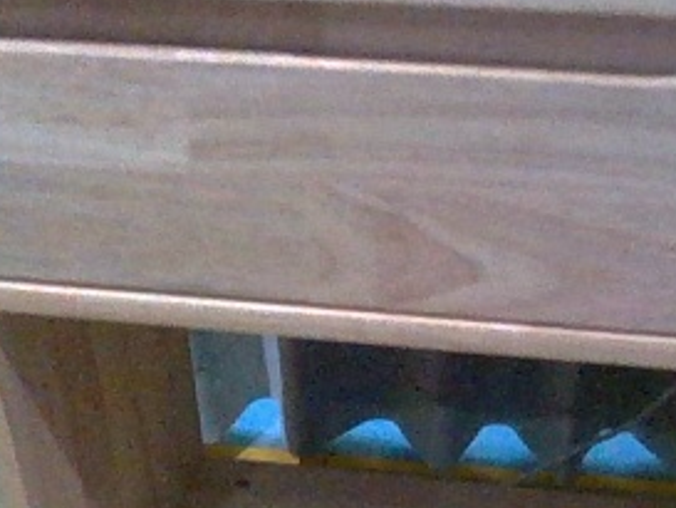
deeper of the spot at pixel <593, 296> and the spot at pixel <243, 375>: spot at pixel <243, 375>
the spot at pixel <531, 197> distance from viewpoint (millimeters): 458
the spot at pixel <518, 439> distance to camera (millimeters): 995
